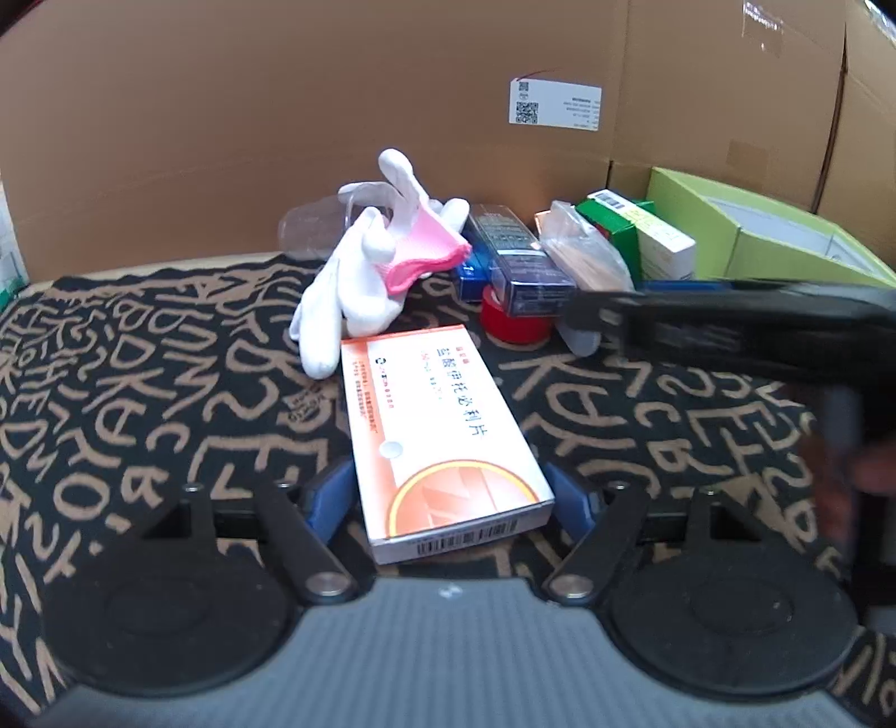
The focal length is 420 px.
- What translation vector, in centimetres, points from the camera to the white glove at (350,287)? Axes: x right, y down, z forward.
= (-5.2, -4.1, 20.9)
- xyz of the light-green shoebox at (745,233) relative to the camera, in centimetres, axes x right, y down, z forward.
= (18.8, -8.5, 20.9)
